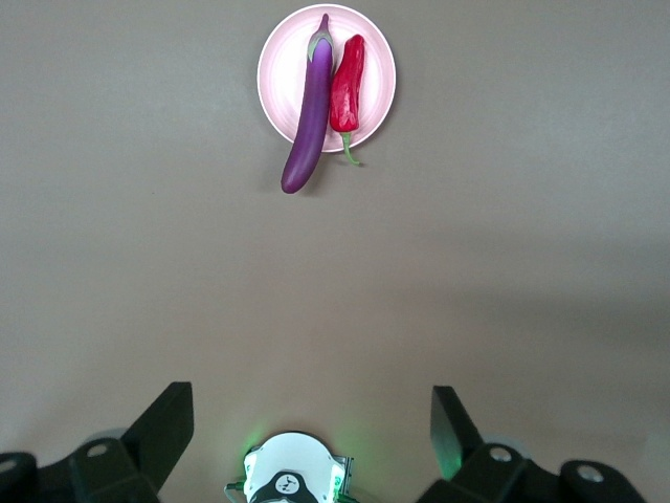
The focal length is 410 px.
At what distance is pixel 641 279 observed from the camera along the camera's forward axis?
645mm

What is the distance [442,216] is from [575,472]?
56.3 centimetres

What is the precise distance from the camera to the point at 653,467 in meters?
0.726

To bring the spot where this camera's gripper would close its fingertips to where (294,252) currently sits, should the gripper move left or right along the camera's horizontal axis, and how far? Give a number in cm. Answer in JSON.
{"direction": "left", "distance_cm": 6.1}

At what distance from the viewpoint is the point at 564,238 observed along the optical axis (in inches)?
25.03

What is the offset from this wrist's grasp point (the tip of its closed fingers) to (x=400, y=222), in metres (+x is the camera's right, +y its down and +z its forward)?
(0.109, -0.115, 0.480)

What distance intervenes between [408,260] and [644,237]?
367 mm

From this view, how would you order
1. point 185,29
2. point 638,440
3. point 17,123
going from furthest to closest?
point 638,440 > point 17,123 > point 185,29

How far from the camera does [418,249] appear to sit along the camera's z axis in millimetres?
654

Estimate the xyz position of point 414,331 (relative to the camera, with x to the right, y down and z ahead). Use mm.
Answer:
(128, 128, 688)

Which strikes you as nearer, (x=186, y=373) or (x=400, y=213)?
(x=400, y=213)

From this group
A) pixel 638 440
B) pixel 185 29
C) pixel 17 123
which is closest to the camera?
pixel 185 29

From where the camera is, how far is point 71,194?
660 millimetres

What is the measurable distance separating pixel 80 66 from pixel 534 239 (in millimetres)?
750

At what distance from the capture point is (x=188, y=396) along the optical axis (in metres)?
0.149

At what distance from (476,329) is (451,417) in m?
0.594

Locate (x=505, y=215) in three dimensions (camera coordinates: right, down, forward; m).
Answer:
(0.261, -0.064, 0.632)

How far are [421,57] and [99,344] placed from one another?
72.2 centimetres

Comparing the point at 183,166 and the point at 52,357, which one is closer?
the point at 183,166

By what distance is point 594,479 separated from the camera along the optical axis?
0.093 m

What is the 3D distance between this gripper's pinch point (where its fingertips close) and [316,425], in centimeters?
63.2

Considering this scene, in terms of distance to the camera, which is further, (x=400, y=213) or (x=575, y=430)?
(x=575, y=430)

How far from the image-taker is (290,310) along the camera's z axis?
690 mm

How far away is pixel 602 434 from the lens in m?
0.716

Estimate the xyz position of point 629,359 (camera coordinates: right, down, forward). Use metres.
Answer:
(0.493, 0.176, 0.680)

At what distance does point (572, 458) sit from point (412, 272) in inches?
18.17

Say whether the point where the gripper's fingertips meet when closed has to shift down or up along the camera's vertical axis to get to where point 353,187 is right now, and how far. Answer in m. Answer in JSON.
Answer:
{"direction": "up", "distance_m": 0.170}
